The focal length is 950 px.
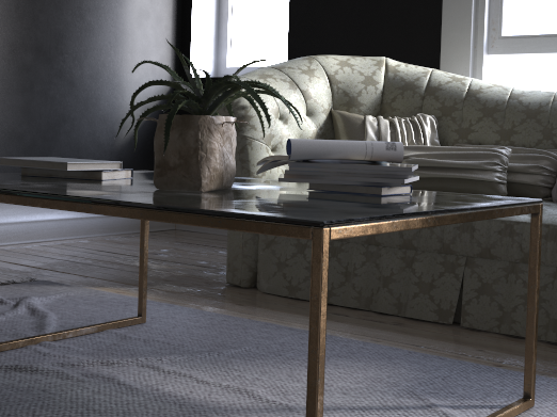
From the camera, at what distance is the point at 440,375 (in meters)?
2.93

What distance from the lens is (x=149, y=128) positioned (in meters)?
6.46

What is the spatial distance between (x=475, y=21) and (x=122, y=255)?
2.35m

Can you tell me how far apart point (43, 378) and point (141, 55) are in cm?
399

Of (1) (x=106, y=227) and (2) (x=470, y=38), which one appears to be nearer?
(2) (x=470, y=38)

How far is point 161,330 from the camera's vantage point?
3357 mm

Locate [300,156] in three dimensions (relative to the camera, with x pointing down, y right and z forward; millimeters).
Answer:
(-136, 55, 2459)

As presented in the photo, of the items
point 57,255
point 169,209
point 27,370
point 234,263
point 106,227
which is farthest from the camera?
point 106,227

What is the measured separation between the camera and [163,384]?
2.66 meters

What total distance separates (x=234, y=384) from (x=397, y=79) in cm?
259

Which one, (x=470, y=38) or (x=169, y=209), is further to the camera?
(x=470, y=38)

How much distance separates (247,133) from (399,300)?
1042 millimetres

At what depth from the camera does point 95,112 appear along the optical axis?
6.02 metres

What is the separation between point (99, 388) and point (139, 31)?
4106mm

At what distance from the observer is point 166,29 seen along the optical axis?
21.4 ft

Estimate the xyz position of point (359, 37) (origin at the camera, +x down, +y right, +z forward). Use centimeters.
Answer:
(-105, 49, 583)

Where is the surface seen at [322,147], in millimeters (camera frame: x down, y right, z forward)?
(-159, 114, 2474)

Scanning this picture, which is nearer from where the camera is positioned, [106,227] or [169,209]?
[169,209]

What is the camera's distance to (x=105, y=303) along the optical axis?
3.80 m

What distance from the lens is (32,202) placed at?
2.17 meters

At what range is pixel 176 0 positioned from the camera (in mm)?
6581

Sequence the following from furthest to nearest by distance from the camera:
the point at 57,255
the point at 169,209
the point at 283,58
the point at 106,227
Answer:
the point at 283,58, the point at 106,227, the point at 57,255, the point at 169,209

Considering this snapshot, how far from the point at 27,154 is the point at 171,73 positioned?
331cm
